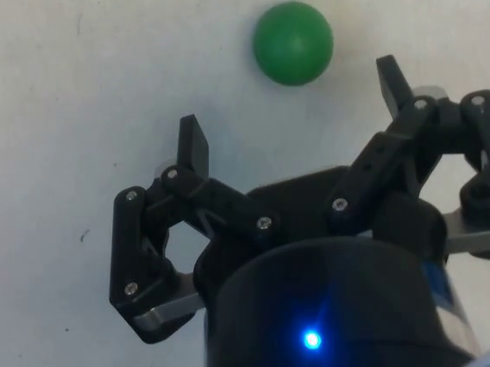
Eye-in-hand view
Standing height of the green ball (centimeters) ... 4.1
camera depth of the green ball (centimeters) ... 26.9
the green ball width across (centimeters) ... 4.2
